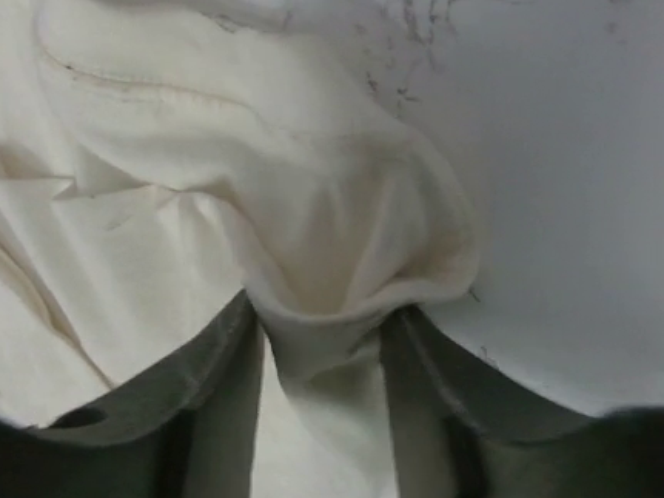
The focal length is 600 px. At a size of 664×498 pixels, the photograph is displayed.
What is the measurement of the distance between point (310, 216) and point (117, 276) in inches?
3.14

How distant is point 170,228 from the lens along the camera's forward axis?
0.17 meters

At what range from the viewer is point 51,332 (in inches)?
9.37

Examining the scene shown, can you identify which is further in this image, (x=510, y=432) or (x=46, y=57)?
(x=46, y=57)

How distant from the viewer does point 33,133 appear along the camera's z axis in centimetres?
19.6

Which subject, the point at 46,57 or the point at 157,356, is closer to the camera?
the point at 46,57

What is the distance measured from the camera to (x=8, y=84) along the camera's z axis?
19.5cm

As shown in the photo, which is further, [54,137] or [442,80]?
[54,137]

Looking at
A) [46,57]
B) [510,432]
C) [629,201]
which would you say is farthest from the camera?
[46,57]

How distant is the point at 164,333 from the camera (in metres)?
0.19

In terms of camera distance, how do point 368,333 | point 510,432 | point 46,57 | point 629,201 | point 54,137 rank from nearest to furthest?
point 510,432
point 629,201
point 368,333
point 46,57
point 54,137

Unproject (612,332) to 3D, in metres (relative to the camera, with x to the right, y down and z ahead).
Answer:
(0.056, 0.017, 0.121)

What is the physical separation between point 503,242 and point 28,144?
16.1 centimetres

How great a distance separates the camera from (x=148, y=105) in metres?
0.15

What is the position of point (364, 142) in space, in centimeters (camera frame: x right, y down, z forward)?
(0.7, -2.3, 12.9)

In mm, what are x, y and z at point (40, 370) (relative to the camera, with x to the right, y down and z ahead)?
(-126, 52, 262)

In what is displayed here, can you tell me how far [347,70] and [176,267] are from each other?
0.08 m

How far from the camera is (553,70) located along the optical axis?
0.11m

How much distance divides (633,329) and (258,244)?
85 mm

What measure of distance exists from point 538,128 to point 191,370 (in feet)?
0.25

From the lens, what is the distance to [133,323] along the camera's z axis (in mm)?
197

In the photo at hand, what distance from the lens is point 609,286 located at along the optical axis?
11.8 centimetres
